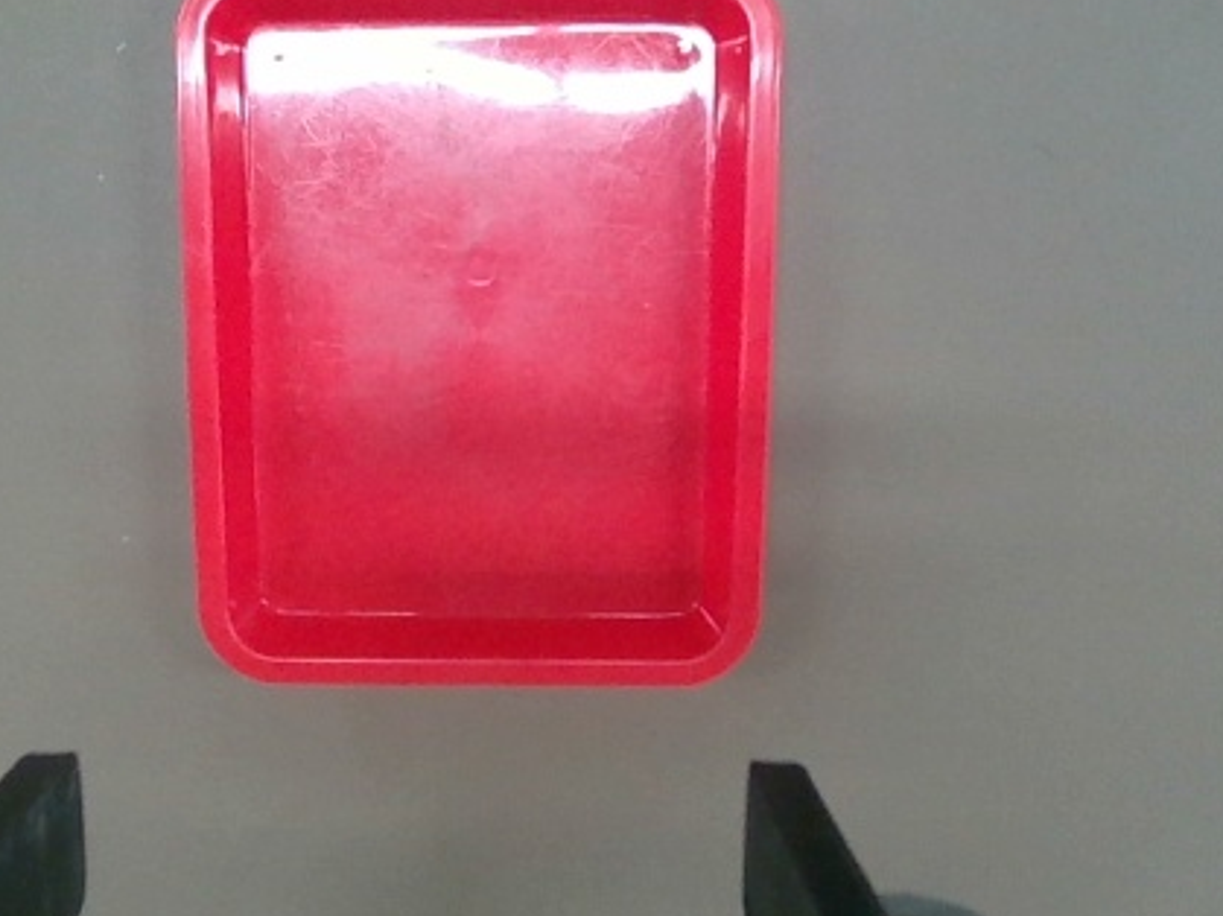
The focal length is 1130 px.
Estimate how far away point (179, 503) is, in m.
0.55
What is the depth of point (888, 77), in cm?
51.7
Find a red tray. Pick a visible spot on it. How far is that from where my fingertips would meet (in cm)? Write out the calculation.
Where the fingertips would meet: pixel (426, 789), depth ≈ 16.4 cm
Red tray: pixel (483, 176), depth ≈ 52.5 cm
Ahead = object depth - fingertip depth = 52.5 - 16.4 = 36.1 cm
Right of the fingertips ≈ 0.3 cm
Down from the fingertips ≈ -15.3 cm
Straight-line distance = √(ahead² + right² + down²) = √(36.1² + 0.3² + (-15.3)²) = 39.2 cm
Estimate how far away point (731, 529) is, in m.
0.53
